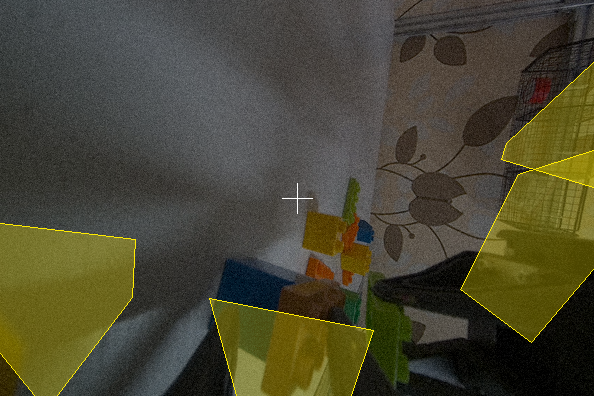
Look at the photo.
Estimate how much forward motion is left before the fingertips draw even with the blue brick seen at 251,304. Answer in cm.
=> 0.8 centimeters along the approach axis.
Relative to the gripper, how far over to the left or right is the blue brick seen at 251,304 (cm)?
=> About 1.5 centimeters to the left, I think.
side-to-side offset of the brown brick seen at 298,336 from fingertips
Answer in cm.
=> About 0.4 centimeters to the right, I think.
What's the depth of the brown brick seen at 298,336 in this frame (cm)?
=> 7.5 centimeters, roughly.
